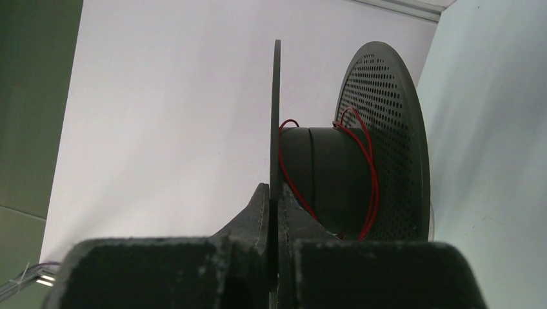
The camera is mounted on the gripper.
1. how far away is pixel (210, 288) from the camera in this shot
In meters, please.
0.030 m
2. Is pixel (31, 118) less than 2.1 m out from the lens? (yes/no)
yes
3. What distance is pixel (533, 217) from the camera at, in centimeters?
27.5 cm
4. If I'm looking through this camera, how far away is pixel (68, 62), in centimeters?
88.7 cm
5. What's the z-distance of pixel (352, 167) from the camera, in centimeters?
18.6 cm
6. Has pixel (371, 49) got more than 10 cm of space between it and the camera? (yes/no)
yes
